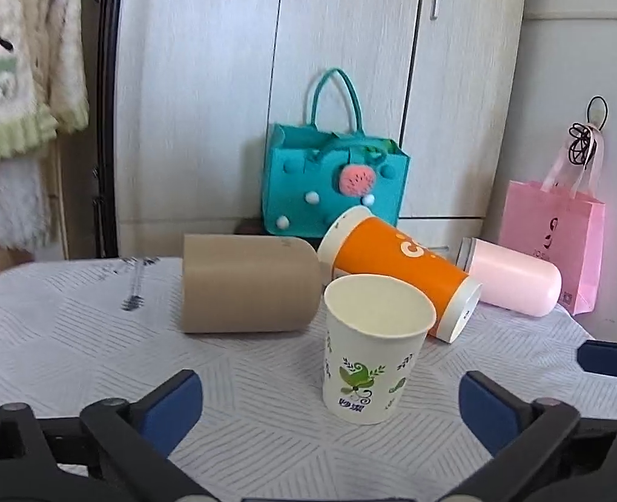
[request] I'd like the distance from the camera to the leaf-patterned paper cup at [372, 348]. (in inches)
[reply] around 9.5 in
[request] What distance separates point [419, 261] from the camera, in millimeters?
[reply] around 375 mm
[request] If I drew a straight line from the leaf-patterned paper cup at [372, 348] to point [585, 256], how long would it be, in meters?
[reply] around 0.836 m
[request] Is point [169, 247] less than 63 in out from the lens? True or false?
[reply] true
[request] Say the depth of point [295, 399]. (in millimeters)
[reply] around 292 mm
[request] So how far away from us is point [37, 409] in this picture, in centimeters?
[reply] around 24.3 cm
